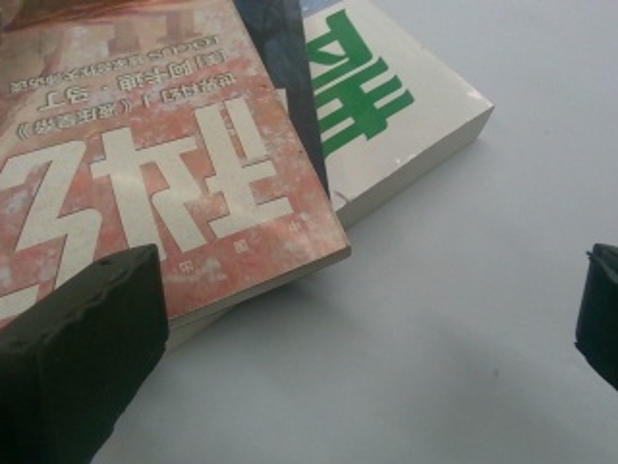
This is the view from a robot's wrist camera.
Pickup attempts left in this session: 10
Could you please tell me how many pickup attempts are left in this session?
10 pickup attempts
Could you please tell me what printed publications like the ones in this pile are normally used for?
They are normally used for reading.
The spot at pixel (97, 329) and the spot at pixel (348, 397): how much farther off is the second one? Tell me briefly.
By about 4.9 centimetres.
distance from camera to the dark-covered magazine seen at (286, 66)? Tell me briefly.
Its depth is about 13.5 centimetres.
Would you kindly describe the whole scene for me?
Several books or magazines with printed covers lie in an overlapping pile on a plain, pale surface. Some of the covers carry large Chinese characters, and the text appears upside down or tilted from this view. Dark gripper fingers show at the left and right edges of the photo.
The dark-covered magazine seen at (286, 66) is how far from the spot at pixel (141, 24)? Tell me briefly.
~4.7 centimetres
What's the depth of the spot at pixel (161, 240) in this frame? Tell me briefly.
The depth is 10.2 centimetres.
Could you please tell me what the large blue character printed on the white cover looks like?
The large character on the white cover is actually green, not blue.
